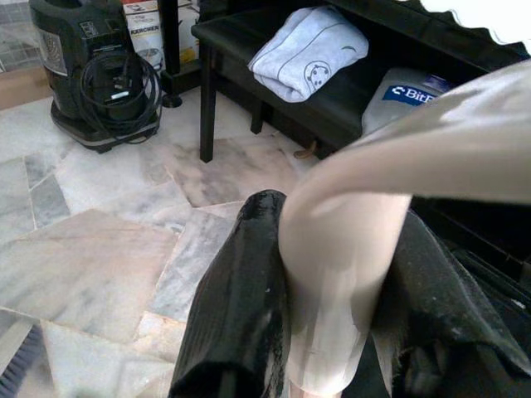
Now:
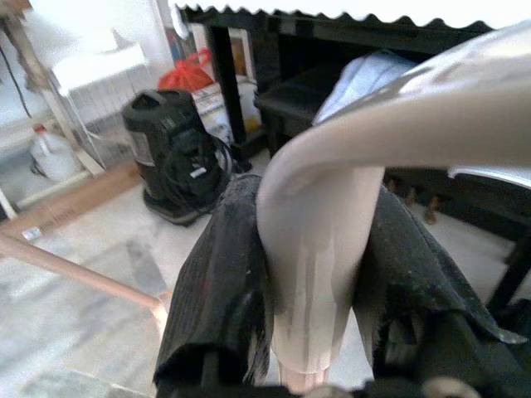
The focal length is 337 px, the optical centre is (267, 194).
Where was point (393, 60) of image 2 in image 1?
[336, 19]
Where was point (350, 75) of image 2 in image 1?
[293, 24]
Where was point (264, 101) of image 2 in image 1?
[203, 31]
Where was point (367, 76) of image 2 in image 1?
[308, 29]
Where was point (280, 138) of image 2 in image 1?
[216, 76]
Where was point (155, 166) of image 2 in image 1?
[69, 77]
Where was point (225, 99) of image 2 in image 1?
[161, 20]
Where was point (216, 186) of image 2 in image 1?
[139, 114]
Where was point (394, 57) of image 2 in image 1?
[338, 16]
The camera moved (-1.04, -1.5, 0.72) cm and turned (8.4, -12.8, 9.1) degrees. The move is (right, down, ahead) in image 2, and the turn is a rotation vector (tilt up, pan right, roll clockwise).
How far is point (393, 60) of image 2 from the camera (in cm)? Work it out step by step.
Same point in image 1: (336, 19)
Lens distortion: small
Corrected for the turn = (336, 19) rotated by (-8.4, 12.8, -9.1) degrees = (386, 55)
Shift in x = 386 - 393 = -7 px, too small to triangulate
Depth by eye ≈ 66.8 cm
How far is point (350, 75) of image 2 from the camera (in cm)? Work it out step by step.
Same point in image 1: (293, 24)
Lens distortion: small
Corrected for the turn = (293, 24) rotated by (-8.4, 12.8, -9.1) degrees = (344, 70)
Shift in x = 344 - 350 = -6 px, too small to triangulate
Depth by eye ≈ 69.1 cm
